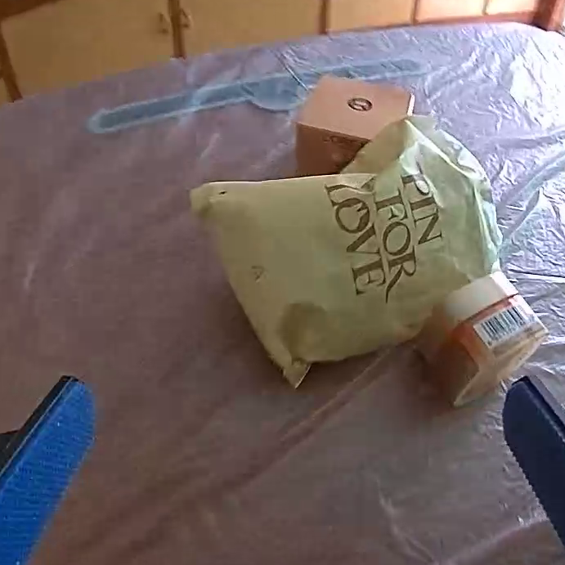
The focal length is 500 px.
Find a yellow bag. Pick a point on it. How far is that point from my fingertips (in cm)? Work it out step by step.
Where the fingertips would meet: pixel (293, 381), depth ~ 13.1 cm
Yellow bag: pixel (351, 263), depth ~ 19.4 cm
Forward = object depth - fingertip depth = 19.4 - 13.1 = 6.3 cm
Right of the fingertips ~ 2.2 cm
Down from the fingertips ~ -3.0 cm
Straight-line distance = sqrt(forward**2 + right**2 + down**2) = sqrt(6.3**2 + 2.2**2 + (-3.0)**2) = 7.3 cm
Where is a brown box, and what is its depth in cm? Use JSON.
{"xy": [355, 124], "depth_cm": 25.5}
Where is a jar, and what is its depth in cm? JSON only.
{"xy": [486, 337], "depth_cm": 18.2}
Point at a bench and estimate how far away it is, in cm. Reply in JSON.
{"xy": [220, 533], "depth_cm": 16.5}
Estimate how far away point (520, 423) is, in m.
0.091
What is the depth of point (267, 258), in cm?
19.4
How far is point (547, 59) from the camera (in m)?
0.426
